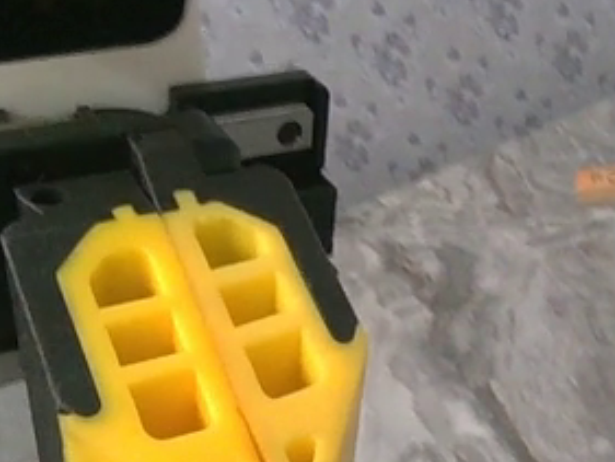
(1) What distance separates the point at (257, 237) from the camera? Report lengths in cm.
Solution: Roughly 15.1cm.
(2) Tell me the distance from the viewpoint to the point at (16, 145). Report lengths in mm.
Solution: Roughly 154mm from the viewpoint.
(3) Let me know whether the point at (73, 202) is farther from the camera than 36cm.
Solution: no
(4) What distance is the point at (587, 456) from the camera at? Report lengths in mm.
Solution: It's about 451mm away.
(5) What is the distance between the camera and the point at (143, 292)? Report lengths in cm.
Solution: It's about 14.7cm away.
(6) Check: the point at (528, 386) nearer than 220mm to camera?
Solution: no
